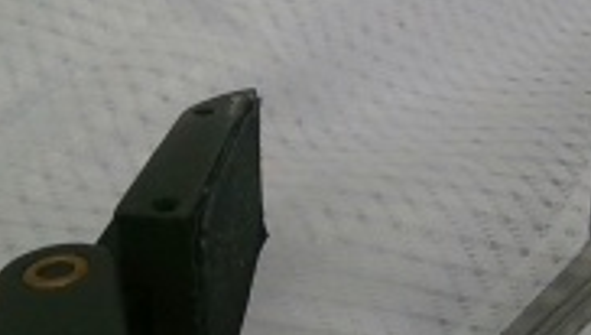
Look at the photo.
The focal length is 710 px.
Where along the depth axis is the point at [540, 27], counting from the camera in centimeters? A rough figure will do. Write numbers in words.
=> Twenty-one centimetres
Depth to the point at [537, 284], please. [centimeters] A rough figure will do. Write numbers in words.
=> Eighteen centimetres
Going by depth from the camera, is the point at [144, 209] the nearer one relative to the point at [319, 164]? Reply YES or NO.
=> YES
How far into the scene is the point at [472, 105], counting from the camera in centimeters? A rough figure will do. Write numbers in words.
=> Nineteen centimetres
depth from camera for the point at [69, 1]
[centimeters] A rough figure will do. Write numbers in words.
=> Eighteen centimetres
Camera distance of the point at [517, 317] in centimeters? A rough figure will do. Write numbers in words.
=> Seventeen centimetres
